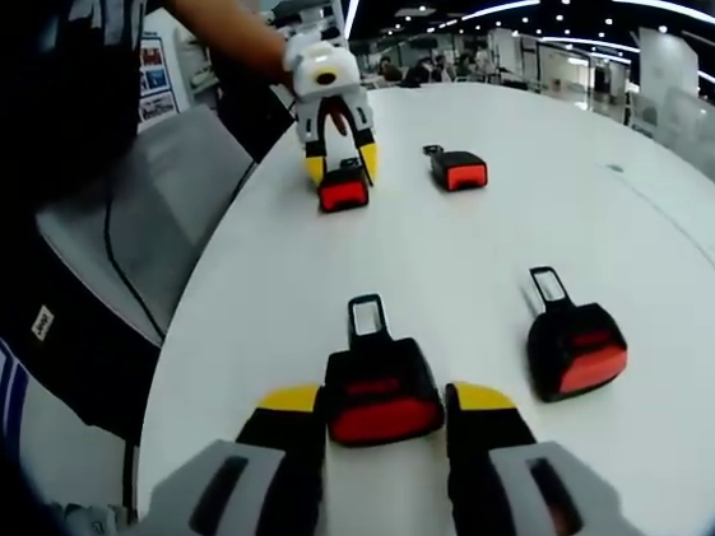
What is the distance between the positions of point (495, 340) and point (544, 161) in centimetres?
31.6

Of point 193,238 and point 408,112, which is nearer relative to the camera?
point 193,238

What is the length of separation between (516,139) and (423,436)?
0.476m

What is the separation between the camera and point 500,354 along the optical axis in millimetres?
127

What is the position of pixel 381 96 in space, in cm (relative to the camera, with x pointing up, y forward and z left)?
(77.3, 103.0, -9.6)

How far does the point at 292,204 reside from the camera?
1.028ft

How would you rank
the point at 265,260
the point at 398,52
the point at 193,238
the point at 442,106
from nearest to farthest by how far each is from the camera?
the point at 265,260
the point at 193,238
the point at 442,106
the point at 398,52

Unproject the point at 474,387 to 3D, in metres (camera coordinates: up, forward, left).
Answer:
(-0.050, 0.096, -0.048)

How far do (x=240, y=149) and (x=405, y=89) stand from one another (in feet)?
3.383

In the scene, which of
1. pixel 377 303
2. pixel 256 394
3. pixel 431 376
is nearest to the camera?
pixel 431 376

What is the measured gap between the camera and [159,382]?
15.3 cm

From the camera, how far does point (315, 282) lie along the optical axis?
0.663ft

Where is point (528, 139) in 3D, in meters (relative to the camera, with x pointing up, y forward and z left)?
(0.233, 0.371, -0.301)

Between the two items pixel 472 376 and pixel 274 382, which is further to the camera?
pixel 274 382

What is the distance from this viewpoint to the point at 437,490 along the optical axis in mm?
85

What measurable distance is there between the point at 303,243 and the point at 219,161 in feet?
1.012

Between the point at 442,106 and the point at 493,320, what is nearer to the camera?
the point at 493,320

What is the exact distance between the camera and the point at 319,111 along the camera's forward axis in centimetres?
28.4

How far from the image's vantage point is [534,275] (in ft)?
0.512

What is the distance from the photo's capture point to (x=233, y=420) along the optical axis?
0.128 meters

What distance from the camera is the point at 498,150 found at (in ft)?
1.109

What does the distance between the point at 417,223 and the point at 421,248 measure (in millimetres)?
36

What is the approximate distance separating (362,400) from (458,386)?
4.0 centimetres
